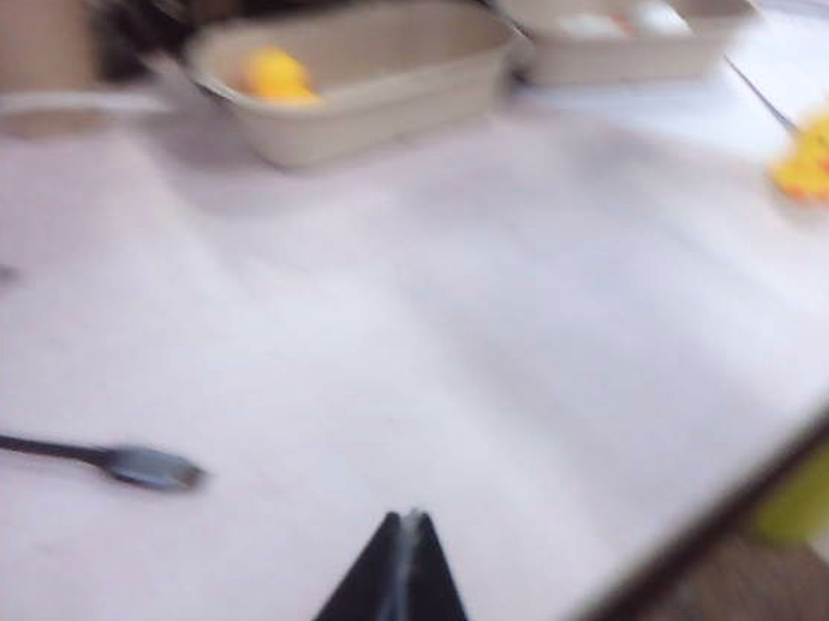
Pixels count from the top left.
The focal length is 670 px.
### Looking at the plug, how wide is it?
About 11mm

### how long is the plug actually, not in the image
About 31mm

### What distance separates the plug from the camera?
About 219mm

